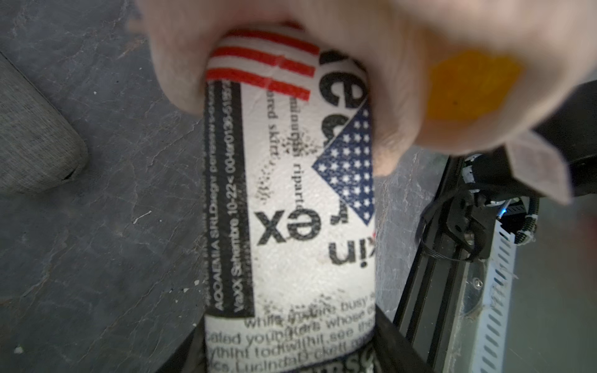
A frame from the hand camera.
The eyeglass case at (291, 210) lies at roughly 0.06 metres from the camera.
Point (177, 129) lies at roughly 0.21 metres from the camera.
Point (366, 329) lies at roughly 0.07 metres from the camera.
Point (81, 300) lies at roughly 0.15 metres from the camera.
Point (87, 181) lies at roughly 0.18 metres from the camera.
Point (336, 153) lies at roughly 0.07 metres from the camera.
